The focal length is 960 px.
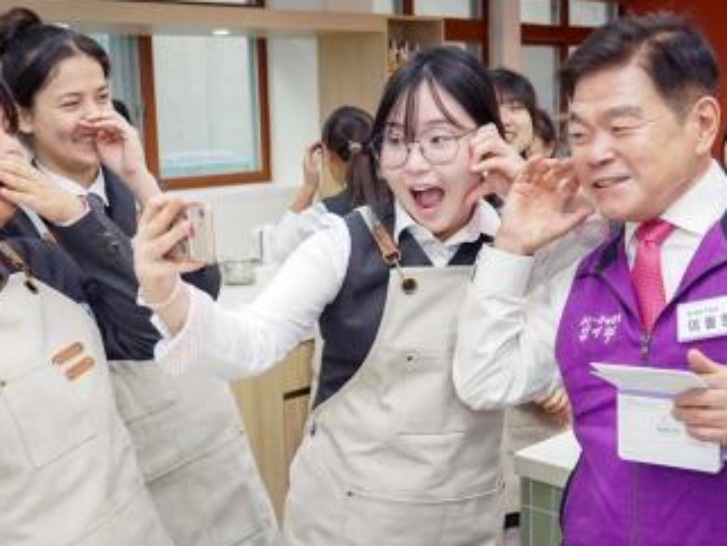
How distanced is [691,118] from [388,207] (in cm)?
59

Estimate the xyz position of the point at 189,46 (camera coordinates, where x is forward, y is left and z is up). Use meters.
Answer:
(7.07, 1.28, 1.67)

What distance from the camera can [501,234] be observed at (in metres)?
1.62

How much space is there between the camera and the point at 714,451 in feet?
4.08

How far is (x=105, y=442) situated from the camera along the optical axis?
1.52 meters

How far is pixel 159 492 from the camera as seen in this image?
6.77 ft

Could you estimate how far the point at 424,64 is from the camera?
171 centimetres

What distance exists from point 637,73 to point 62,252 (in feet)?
3.25

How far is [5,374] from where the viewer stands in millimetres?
1399

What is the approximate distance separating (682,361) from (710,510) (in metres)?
0.21

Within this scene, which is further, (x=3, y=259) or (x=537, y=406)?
(x=537, y=406)

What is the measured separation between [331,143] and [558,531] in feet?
7.62

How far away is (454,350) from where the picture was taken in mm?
1666

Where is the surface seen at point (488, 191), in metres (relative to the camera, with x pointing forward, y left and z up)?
(1.75, -0.23, 0.15)

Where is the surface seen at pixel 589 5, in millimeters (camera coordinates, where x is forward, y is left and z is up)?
(10414, -2475, 2919)

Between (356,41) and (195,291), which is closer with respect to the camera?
(195,291)

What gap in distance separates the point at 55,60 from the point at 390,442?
104 centimetres

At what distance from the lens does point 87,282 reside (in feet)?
5.49

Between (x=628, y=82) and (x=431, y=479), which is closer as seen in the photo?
(x=628, y=82)

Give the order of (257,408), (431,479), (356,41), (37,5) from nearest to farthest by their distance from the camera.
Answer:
1. (431,479)
2. (257,408)
3. (37,5)
4. (356,41)

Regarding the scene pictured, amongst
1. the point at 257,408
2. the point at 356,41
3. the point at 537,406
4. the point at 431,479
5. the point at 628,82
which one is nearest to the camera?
the point at 628,82

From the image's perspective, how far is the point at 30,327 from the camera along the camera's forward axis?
147 centimetres

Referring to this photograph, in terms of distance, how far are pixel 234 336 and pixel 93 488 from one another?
314 millimetres
